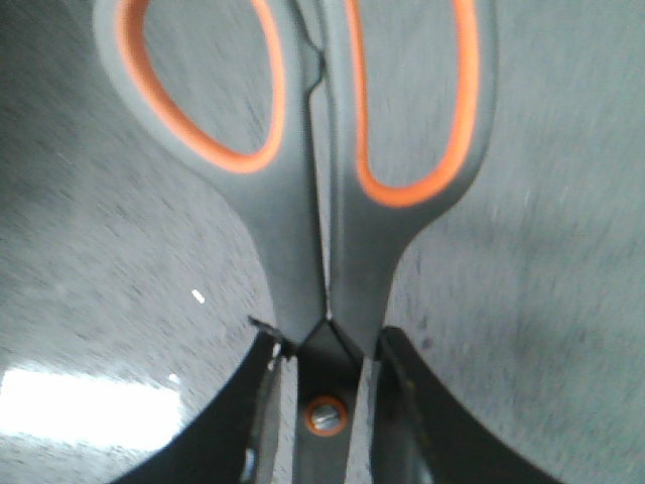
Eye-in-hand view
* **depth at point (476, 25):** 8 cm
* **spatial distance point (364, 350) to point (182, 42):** 29 cm
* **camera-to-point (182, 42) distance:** 33 cm
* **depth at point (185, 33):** 33 cm
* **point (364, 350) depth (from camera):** 10 cm
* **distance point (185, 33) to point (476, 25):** 29 cm
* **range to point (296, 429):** 12 cm
